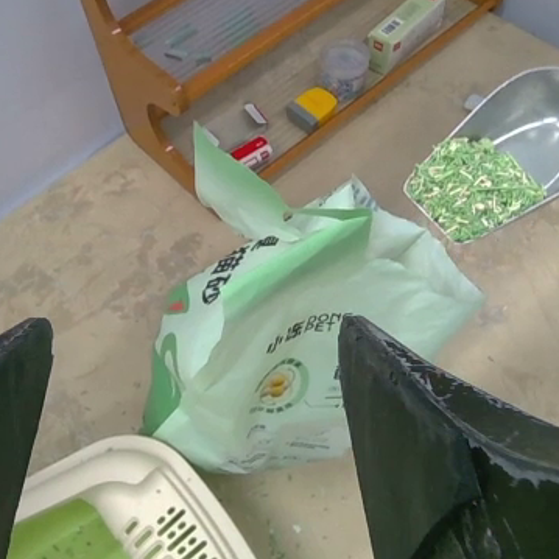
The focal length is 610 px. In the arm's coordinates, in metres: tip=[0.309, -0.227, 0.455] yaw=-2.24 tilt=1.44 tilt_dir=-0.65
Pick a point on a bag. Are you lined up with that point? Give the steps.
Bag: at (245, 385)
Going straight down, the gripper lands at: (280, 550)
Error right in the picture ≈ -0.008 m
Error up in the picture ≈ 0.068 m
Picture right, in the arm's axes = (cos(yaw), sin(yaw)) = (cos(-2.24), sin(-2.24)) = (-0.620, -0.784)
Picture up, in the arm's axes = (-sin(yaw), cos(yaw)) = (0.784, -0.620)
Move = error right × picture right + error up × picture up = -0.008 × (-0.620, -0.784) + 0.068 × (0.784, -0.620) = (0.058, -0.036) m
Goal = tip + move = (0.309, -0.227) + (0.058, -0.036) = (0.367, -0.263) m
Length of the move = √(0.058² + (-0.036)²) = 0.068 m
Lined up (within 0.02 m)? 0.068 ≥ 0.02, so no
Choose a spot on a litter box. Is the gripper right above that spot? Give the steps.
Litter box: at (128, 488)
Going straight down, the gripper lands at: (280, 550)
Error right in the picture ≈ -0.109 m
Error up in the picture ≈ 0.034 m
Picture right, in the arm's axes = (cos(yaw), sin(yaw)) = (cos(-2.24), sin(-2.24)) = (-0.620, -0.784)
Picture up, in the arm's axes = (-sin(yaw), cos(yaw)) = (0.784, -0.620)
Move = error right × picture right + error up × picture up = -0.109 × (-0.620, -0.784) + 0.034 × (0.784, -0.620) = (0.094, 0.064) m
Goal = tip + move = (0.309, -0.227) + (0.094, 0.064) = (0.403, -0.163) m
Length of the move = √(0.094² + 0.064²) = 0.114 m
Lined up (within 0.02 m)? 0.114 ≥ 0.02, so no
